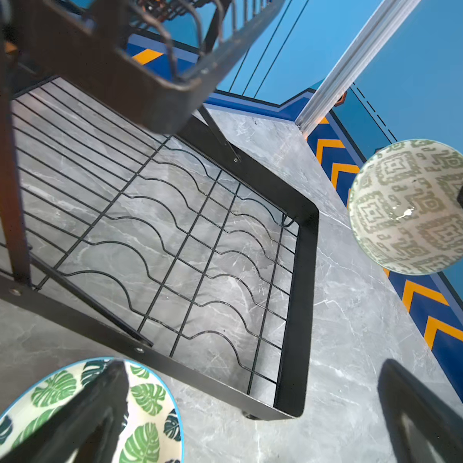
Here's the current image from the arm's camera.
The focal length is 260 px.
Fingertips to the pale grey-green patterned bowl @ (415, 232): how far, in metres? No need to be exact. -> ~0.26m
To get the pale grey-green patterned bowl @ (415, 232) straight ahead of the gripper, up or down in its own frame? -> down
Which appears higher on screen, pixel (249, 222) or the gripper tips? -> pixel (249, 222)
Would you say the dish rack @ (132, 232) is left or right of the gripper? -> left
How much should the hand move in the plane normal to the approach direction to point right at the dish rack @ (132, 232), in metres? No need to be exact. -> left by 0.15m and down by 0.05m
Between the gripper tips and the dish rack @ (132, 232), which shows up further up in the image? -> the dish rack @ (132, 232)
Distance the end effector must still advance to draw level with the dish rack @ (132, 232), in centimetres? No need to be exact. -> ~21cm
